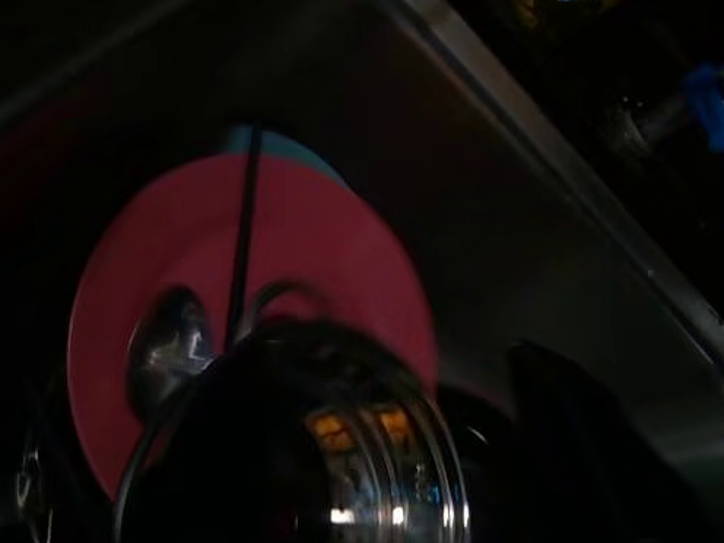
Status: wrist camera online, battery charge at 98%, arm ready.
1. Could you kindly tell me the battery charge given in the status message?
The battery charge is 98%.
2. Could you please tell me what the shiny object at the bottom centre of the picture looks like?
It looks like a shiny, rounded metal item, such as a pot or bowl, with bright reflections on its side.
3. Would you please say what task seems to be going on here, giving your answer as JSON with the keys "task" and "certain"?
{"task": "handling or clearing dishes in a sink", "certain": false}
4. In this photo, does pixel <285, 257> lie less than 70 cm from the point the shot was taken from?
Yep
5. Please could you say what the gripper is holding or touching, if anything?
It is too dark to tell for sure whether the gripper is holding or touching anything.
